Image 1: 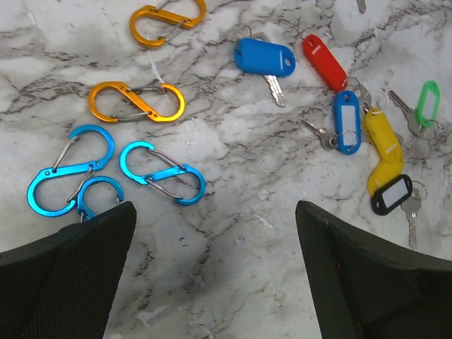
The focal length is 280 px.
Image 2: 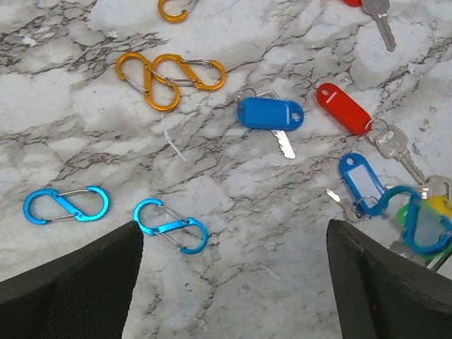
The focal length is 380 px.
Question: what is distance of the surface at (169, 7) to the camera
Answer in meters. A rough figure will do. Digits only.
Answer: 0.28

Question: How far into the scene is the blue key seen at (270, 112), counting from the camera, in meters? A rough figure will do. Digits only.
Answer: 0.26

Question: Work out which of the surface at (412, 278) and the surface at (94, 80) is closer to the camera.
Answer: surface at (412, 278)

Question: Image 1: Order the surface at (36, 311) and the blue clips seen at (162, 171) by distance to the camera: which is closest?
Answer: surface at (36, 311)

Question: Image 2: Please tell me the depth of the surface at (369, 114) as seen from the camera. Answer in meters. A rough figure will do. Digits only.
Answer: 0.27

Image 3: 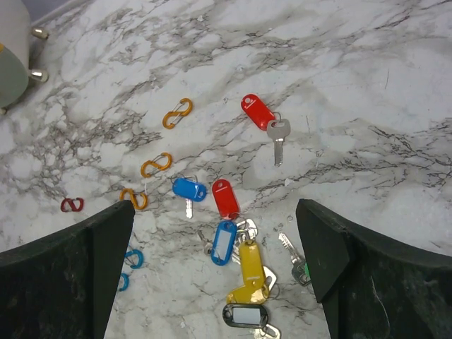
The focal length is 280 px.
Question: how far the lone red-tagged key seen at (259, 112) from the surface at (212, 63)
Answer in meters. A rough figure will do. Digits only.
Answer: 0.11

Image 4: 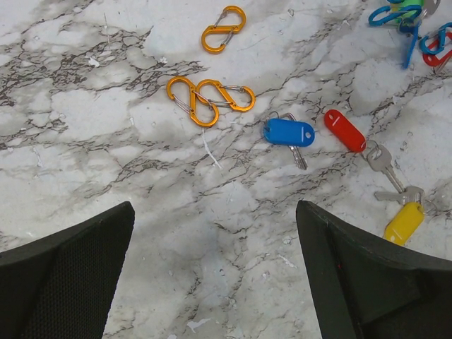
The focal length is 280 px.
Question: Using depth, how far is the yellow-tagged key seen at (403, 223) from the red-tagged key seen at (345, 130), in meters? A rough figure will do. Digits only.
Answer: 0.10

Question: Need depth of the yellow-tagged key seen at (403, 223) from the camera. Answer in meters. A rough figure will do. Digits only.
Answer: 0.25

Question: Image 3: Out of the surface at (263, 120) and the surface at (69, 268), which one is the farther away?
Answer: surface at (263, 120)

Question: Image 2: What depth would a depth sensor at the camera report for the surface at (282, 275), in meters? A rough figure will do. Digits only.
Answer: 0.25

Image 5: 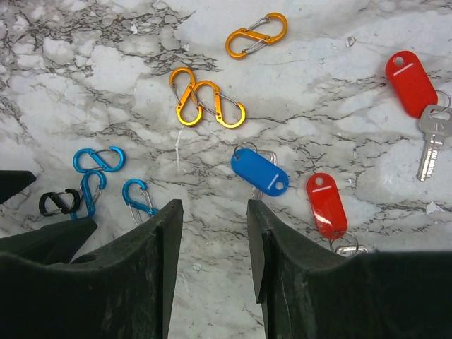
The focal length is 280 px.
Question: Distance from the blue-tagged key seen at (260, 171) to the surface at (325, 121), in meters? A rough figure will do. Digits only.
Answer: 0.06

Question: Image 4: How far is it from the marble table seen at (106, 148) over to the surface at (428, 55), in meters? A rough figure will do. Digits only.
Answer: 0.33

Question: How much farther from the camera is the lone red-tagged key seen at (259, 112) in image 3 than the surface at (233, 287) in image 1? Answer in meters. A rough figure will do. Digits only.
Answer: 0.14

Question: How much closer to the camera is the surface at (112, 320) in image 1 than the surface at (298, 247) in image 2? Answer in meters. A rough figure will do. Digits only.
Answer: 0.11

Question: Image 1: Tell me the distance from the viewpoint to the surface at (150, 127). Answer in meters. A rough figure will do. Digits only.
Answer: 0.16

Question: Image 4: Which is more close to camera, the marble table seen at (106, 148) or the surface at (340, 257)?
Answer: surface at (340, 257)

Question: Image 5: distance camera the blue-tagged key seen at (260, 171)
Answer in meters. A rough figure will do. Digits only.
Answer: 0.21

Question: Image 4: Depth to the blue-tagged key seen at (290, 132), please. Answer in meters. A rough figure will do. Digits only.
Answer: 0.24

